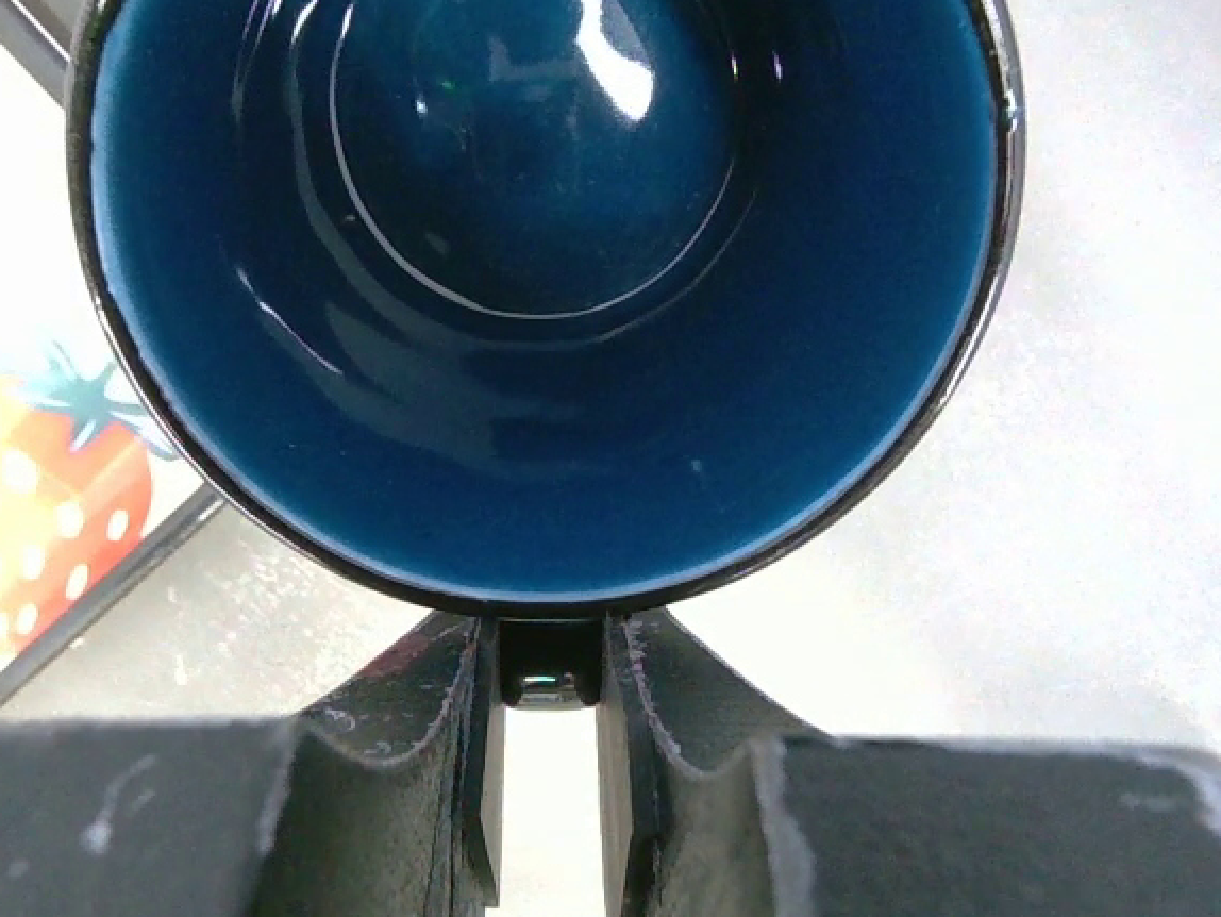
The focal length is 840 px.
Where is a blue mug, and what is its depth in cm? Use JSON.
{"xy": [545, 267], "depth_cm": 14.9}
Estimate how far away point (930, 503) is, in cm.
19.0
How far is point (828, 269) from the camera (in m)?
0.12
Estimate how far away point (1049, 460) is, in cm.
18.5
